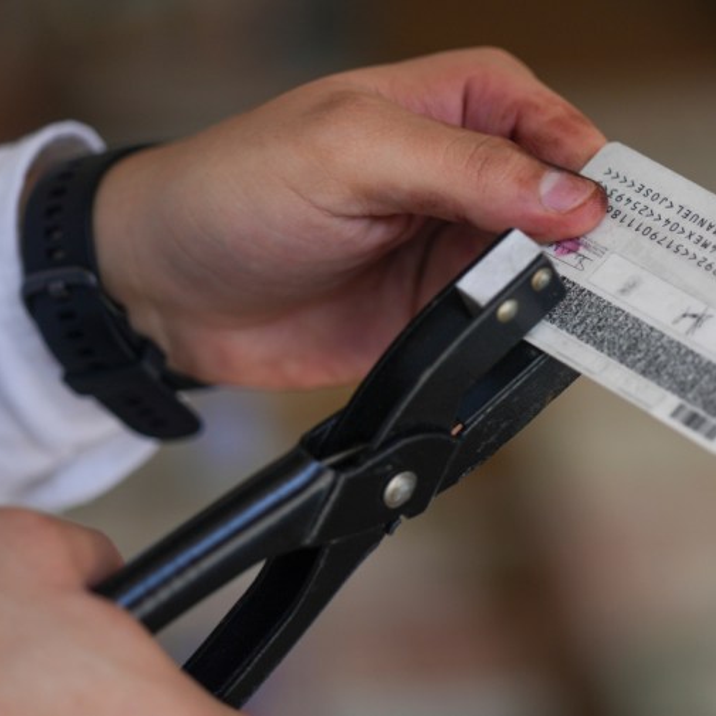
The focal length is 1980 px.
Input: Teleop here, how wide is the black wristwatch so I can set the jaws?
Output: 22 millimetres
Input: Nearer to camera: the hole punch tool, or the black wristwatch?
Output: The hole punch tool
